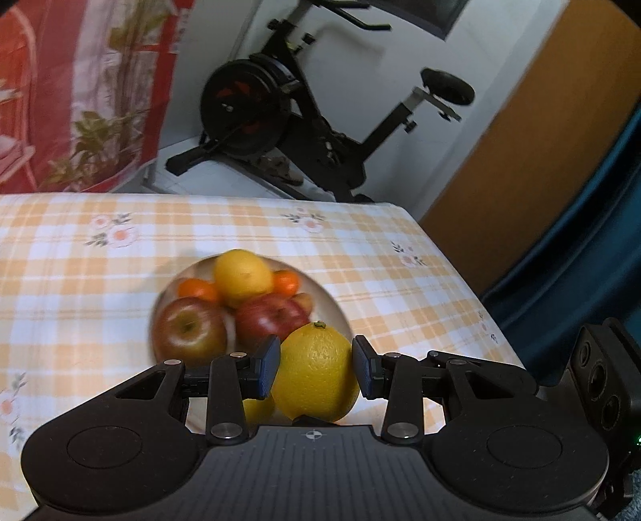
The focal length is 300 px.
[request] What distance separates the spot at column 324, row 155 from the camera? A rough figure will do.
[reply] 1.13 m
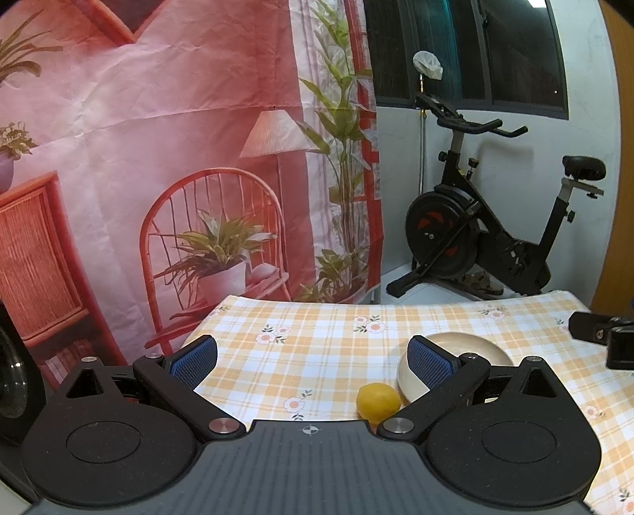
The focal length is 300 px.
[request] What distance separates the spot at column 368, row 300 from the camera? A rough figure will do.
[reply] 1.30 m
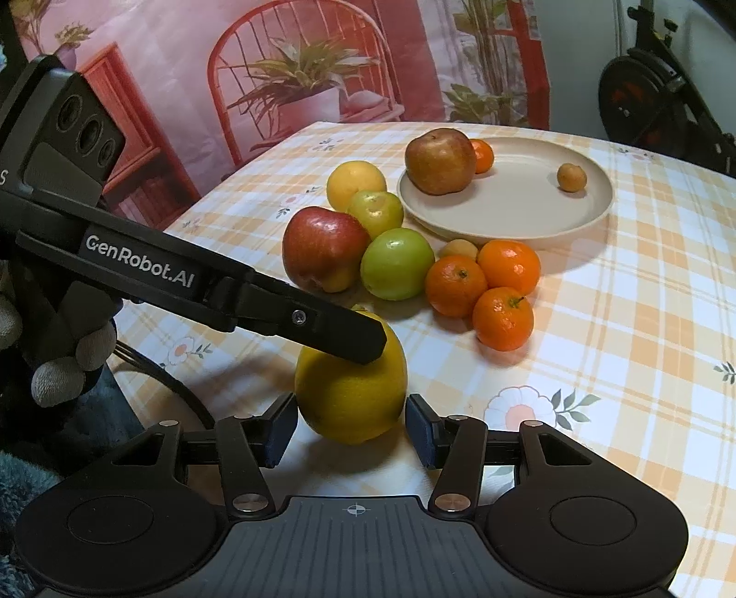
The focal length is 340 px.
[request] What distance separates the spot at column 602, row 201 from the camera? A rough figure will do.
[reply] 0.22 m
